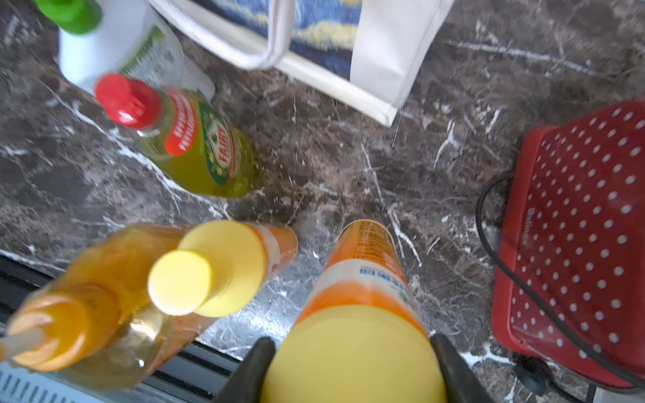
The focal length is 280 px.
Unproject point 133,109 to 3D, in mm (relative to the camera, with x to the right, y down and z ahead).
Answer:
(-114, -53, 184)

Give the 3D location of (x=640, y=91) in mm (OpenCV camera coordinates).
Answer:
(490, -158, 375)

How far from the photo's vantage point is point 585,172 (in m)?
0.25

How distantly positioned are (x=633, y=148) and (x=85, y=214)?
0.59 metres

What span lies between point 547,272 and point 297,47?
348mm

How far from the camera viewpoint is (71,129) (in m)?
0.40

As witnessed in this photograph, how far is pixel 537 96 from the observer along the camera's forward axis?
38.0cm

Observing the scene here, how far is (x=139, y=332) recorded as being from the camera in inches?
7.14

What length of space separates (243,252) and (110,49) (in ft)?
0.67

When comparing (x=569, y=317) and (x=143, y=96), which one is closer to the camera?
(x=143, y=96)

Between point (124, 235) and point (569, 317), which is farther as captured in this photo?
point (569, 317)

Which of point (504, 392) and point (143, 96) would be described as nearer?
point (143, 96)

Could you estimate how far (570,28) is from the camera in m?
0.39

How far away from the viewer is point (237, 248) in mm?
169

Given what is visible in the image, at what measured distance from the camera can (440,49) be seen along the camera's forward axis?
392 millimetres

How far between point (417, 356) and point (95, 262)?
0.19m

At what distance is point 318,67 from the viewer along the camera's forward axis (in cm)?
35.7

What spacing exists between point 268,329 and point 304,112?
26.8cm

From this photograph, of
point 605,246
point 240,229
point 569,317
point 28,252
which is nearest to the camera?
point 240,229

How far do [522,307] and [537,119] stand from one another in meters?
0.26

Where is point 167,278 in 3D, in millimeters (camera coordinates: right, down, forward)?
(-68, 32, 136)

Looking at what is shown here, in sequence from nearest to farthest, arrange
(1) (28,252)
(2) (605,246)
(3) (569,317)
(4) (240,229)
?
(4) (240,229) < (2) (605,246) < (3) (569,317) < (1) (28,252)

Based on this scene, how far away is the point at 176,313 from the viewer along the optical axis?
0.446 ft
